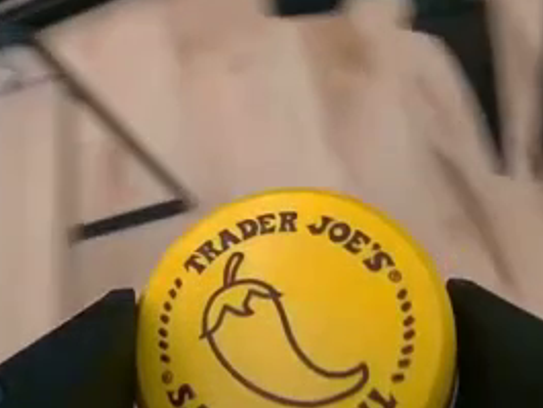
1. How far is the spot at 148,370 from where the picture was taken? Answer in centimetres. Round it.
10cm
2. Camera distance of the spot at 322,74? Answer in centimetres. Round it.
45cm
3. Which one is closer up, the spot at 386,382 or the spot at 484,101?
The spot at 386,382
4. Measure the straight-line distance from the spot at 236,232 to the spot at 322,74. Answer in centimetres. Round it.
36cm
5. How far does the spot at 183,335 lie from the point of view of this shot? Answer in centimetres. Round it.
10cm
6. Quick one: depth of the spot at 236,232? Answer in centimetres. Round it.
10cm
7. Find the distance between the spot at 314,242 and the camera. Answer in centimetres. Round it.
10cm
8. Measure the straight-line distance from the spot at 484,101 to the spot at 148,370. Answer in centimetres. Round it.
20cm
